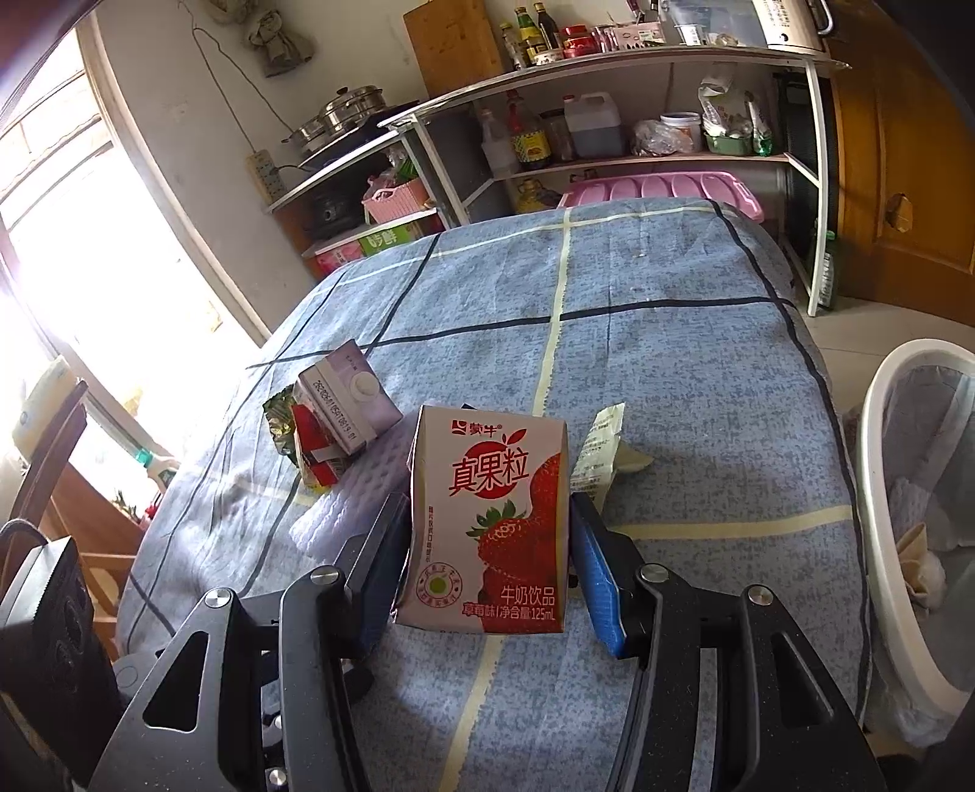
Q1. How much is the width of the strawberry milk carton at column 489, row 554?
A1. around 0.047 m

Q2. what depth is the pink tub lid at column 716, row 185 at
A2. around 0.742 m

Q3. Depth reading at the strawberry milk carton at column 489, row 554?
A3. around 0.103 m

